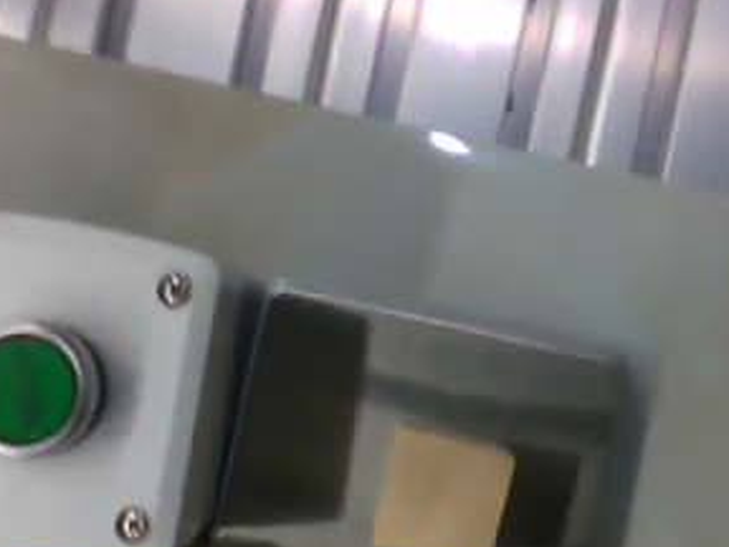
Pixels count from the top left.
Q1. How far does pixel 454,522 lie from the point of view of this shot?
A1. The depth is 27.6 cm.

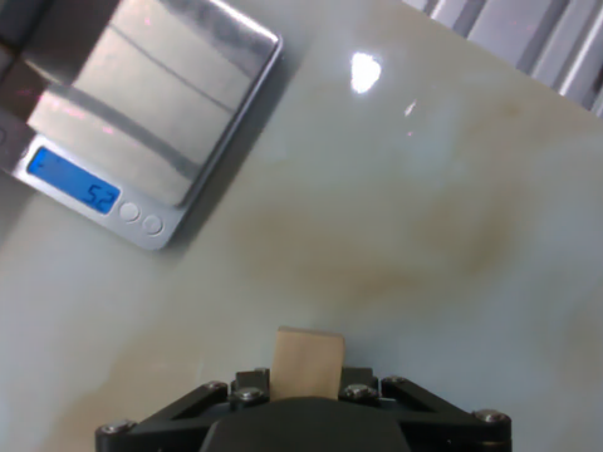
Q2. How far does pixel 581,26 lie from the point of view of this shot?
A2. The depth is 30.3 cm.

